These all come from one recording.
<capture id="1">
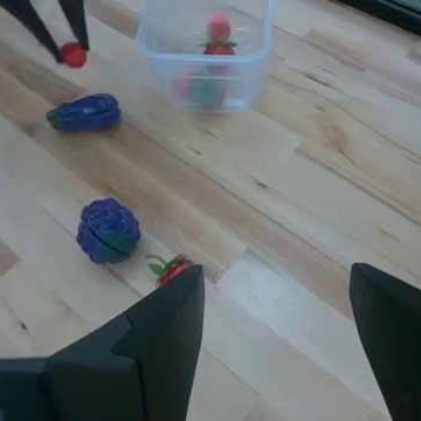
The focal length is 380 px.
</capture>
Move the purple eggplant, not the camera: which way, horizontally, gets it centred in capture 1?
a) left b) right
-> b) right
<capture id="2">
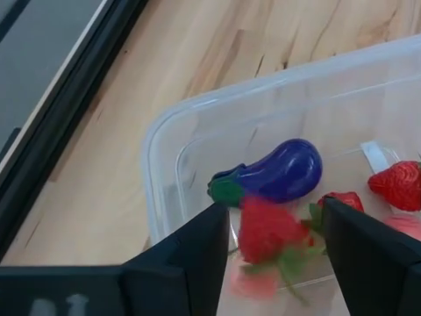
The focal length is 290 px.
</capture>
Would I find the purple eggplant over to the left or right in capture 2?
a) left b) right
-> b) right
